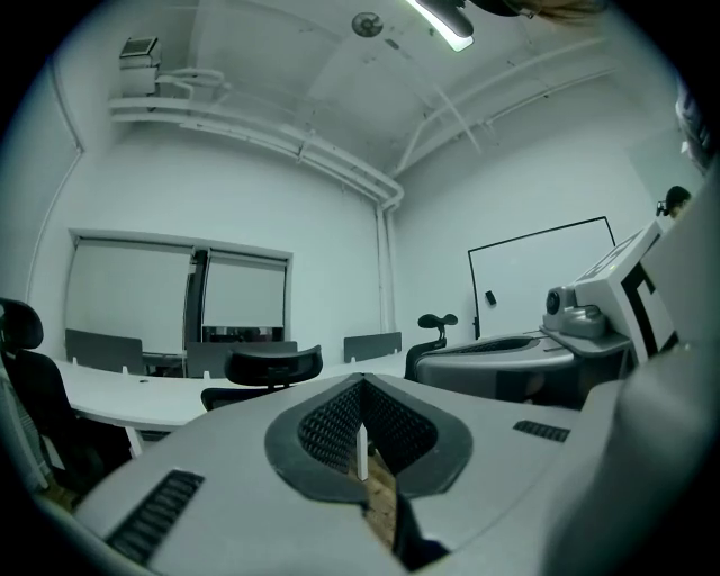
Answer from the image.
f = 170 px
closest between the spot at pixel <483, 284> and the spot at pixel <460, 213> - the spot at pixel <483, 284>
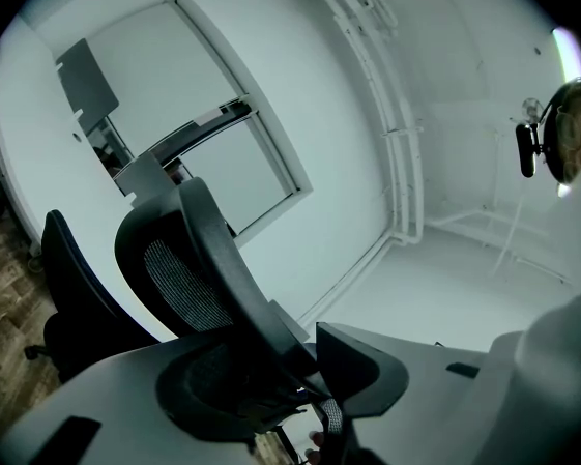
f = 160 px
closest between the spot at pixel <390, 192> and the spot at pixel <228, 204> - the spot at pixel <228, 204>
